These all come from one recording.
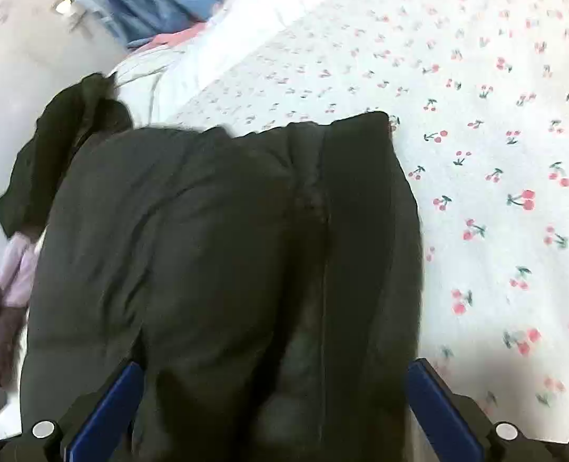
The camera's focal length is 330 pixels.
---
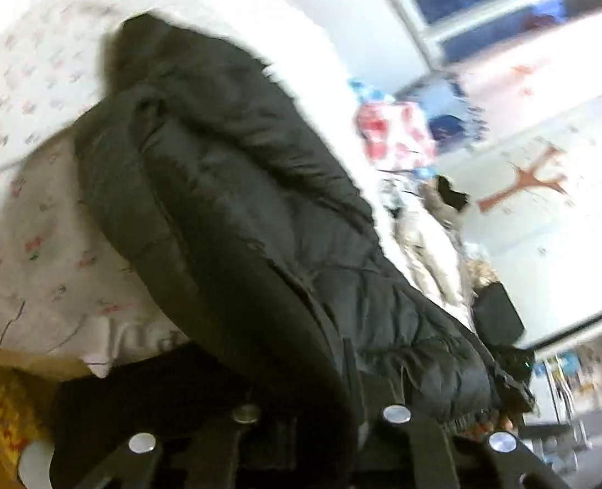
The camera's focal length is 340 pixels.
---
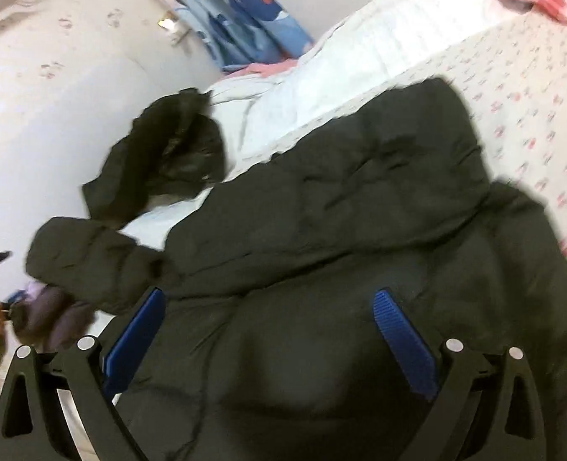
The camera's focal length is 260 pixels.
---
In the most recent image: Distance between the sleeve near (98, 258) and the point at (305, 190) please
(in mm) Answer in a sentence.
The distance is about 433 mm.
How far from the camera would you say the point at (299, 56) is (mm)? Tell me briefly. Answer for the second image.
Approximately 981 mm.
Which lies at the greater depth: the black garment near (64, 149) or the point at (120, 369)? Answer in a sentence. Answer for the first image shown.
It would be the black garment near (64, 149).
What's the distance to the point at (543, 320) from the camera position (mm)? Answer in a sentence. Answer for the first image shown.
It's about 103 mm away.
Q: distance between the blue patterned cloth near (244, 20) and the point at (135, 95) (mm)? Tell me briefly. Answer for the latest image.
686 mm
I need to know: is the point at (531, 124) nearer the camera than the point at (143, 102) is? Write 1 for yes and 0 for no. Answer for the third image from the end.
1
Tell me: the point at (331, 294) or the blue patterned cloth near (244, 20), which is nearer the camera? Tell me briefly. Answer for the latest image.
Closer: the point at (331, 294)
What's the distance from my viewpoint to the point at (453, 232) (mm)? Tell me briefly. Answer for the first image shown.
Estimated at 156 mm.
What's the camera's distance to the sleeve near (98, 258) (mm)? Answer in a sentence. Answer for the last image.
The sleeve near (98, 258) sits about 427 mm away.
